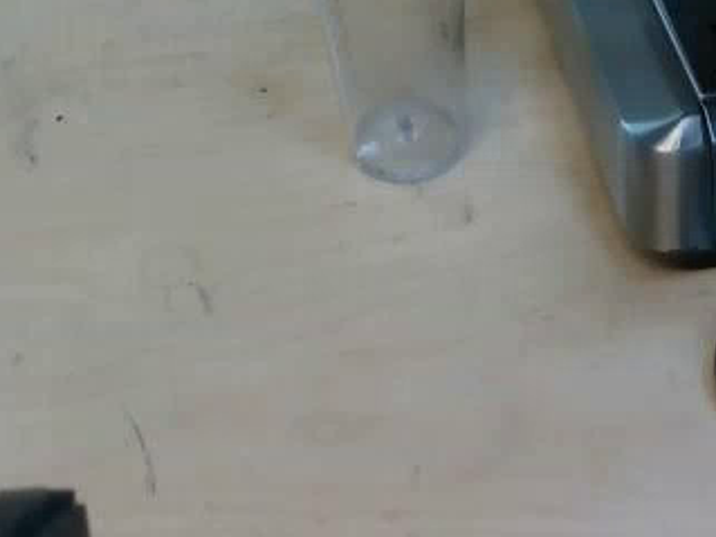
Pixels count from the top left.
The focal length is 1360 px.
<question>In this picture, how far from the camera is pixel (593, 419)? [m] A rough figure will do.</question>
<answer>0.39 m.</answer>
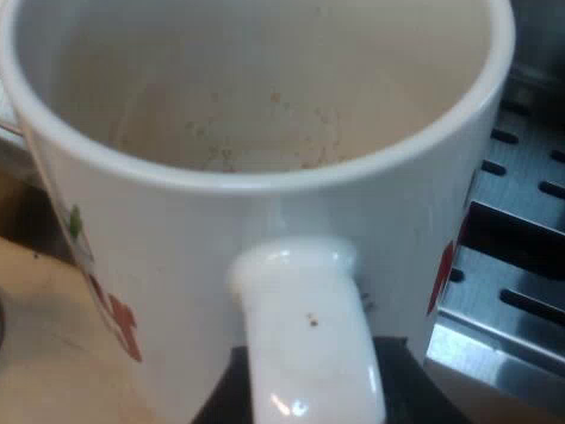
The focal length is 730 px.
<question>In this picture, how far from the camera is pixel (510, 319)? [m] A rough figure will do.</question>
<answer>0.23 m.</answer>
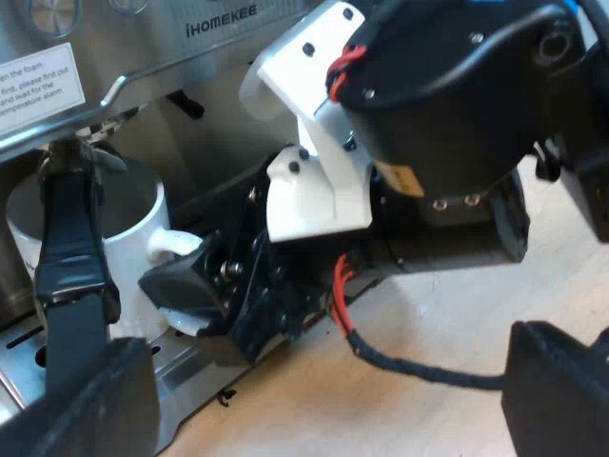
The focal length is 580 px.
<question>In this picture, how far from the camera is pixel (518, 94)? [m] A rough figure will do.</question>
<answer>0.18 m.</answer>
